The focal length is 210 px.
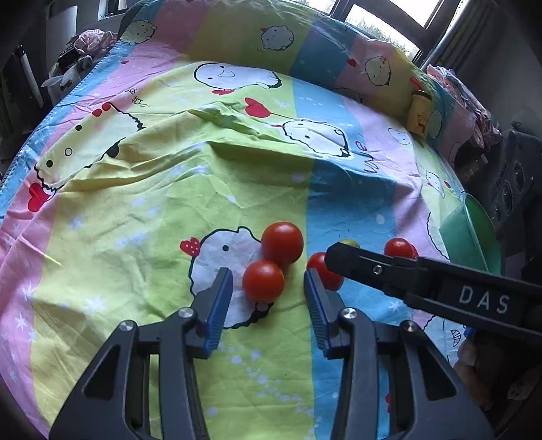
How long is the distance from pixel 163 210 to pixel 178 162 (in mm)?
49

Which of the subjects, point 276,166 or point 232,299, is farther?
point 276,166

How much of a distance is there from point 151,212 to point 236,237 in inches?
2.61

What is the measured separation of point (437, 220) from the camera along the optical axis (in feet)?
0.85

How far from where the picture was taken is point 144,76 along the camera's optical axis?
23.8 centimetres

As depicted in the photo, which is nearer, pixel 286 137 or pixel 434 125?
pixel 286 137

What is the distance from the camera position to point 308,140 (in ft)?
0.73

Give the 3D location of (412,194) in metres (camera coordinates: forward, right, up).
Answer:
(0.228, 0.186, 0.036)

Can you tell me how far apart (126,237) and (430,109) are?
70.9cm

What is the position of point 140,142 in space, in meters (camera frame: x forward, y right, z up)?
(0.160, -0.127, 0.076)

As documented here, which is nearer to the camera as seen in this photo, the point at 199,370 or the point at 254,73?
the point at 199,370

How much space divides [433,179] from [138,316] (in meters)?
0.50

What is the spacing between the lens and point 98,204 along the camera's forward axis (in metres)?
0.13

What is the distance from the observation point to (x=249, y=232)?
0.16 m

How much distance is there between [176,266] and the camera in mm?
107

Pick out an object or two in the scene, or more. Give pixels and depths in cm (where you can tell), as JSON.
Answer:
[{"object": "green bowl", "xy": [474, 237]}, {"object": "yellow bottle", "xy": [420, 113], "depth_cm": 40.3}]

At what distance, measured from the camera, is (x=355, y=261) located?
4.04 inches

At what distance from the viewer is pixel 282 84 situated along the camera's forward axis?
1.087ft
